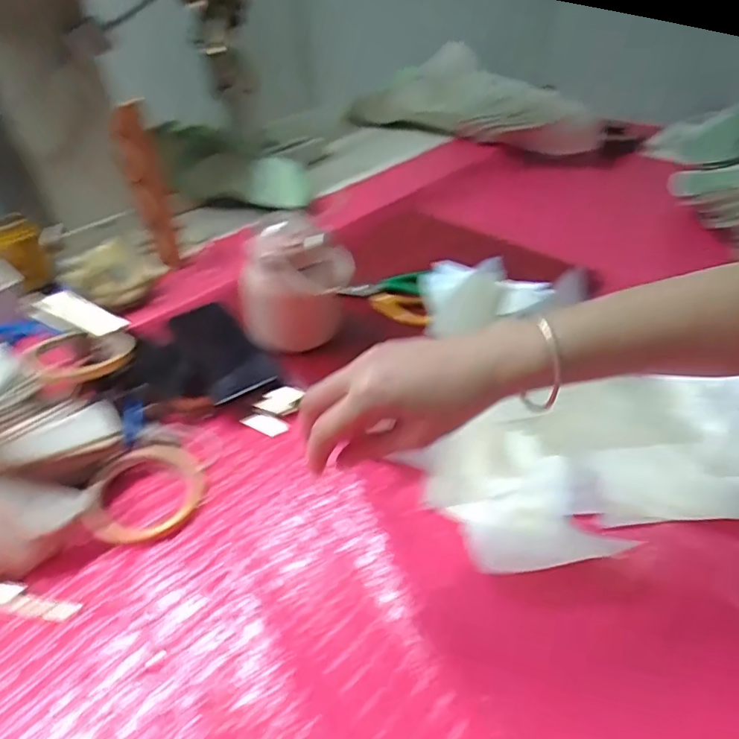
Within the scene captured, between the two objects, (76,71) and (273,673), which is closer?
(273,673)

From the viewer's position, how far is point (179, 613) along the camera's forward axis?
39.8 cm

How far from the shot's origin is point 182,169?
869 mm

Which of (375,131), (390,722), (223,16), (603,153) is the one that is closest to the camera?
(390,722)

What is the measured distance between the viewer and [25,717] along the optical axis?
1.140 feet

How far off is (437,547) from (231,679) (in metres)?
0.169

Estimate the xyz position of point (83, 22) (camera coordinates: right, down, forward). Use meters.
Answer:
(-0.369, -0.448, 0.718)

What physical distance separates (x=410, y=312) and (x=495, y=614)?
0.354 m

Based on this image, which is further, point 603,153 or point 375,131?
point 375,131

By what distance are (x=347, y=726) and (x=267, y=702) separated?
53 mm

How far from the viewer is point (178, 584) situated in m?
0.419

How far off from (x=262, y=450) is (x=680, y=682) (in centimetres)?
36.5

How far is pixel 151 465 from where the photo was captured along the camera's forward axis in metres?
0.503

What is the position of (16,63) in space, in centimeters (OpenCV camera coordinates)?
(-43.9, -38.0, 69.2)

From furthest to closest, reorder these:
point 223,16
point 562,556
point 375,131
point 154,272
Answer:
point 375,131 → point 223,16 → point 154,272 → point 562,556

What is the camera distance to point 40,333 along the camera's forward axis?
1.910ft

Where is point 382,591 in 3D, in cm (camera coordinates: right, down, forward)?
(0.9, 16.1, 40.3)

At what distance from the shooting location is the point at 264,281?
54.9cm

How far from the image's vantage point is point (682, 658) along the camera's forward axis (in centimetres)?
35.3

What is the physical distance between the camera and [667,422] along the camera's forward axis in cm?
51.4

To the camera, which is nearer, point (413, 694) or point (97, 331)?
point (413, 694)

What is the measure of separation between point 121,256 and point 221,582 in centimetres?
46.2

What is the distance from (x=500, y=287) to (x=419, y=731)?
1.408ft
